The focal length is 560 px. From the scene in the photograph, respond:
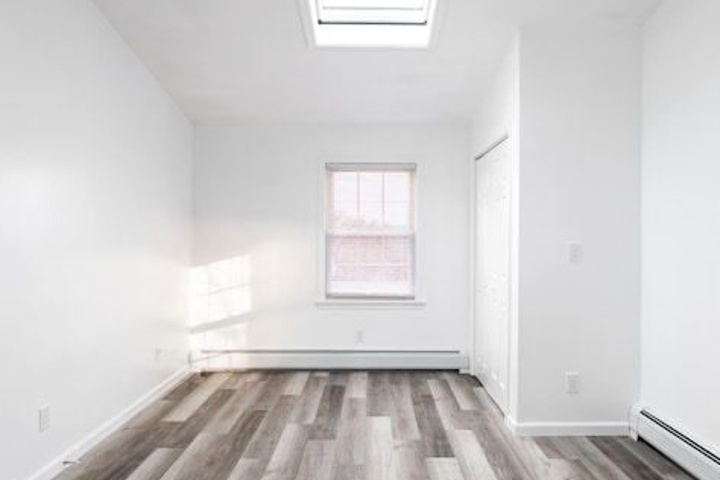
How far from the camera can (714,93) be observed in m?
2.83

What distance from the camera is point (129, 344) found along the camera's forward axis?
13.1 ft

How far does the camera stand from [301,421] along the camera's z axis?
388 centimetres

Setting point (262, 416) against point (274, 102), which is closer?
point (262, 416)

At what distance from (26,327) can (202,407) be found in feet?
5.63

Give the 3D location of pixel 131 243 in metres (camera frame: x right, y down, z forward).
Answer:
(-1.62, 0.02, 3.96)

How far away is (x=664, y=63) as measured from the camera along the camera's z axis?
10.8 ft

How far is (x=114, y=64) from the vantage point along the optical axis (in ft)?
12.1

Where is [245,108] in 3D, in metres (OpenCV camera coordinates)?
(-1.02, -1.18, 4.95)

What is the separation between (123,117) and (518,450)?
3356 mm

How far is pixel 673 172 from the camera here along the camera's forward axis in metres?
3.18

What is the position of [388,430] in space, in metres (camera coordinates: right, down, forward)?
(0.18, 1.24, 3.68)

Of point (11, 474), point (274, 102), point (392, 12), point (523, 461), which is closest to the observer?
point (11, 474)

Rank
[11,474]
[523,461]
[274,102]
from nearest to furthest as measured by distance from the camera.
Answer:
[11,474]
[523,461]
[274,102]

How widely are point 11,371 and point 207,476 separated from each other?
1096 millimetres

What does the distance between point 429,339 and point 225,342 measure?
6.32 ft

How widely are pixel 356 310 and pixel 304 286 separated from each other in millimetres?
542

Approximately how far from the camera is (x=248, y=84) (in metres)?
4.52

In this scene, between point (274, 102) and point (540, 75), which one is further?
point (274, 102)

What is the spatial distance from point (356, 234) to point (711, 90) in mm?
3228

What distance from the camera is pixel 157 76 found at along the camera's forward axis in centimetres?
438

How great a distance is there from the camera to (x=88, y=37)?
3356 millimetres

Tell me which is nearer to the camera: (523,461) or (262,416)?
(523,461)
